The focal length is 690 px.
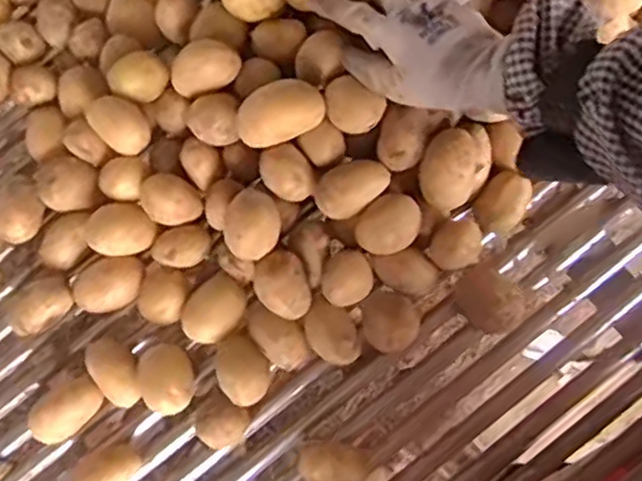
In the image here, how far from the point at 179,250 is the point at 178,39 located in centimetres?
19.9

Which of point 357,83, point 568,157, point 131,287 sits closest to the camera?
point 568,157

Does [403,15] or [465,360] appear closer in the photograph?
[403,15]

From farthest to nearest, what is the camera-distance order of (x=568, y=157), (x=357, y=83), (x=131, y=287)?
(x=131, y=287) → (x=357, y=83) → (x=568, y=157)

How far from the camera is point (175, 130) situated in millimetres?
636

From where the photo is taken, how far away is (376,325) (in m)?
0.596

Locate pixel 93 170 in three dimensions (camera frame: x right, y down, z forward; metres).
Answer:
(-0.213, -0.065, 0.645)

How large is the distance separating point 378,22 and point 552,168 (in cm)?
17.3

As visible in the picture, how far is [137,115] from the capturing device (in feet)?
2.034

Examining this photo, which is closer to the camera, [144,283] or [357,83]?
[357,83]

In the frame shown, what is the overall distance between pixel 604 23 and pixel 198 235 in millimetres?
395

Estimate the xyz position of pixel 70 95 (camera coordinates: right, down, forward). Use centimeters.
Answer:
(-23.4, -13.6, 64.1)

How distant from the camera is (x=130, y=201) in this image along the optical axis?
0.628 m

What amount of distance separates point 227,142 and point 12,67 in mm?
239

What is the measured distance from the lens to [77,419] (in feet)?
1.992

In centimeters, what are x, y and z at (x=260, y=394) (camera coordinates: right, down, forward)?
(-5.2, 13.3, 59.5)

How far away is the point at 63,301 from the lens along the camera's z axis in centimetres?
63.0

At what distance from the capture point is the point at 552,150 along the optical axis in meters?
0.507

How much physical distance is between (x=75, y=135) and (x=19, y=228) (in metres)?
0.100

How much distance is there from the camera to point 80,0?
669 mm

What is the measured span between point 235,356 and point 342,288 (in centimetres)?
10.9

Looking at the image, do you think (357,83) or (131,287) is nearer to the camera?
(357,83)

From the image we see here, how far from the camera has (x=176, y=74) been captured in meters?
0.604
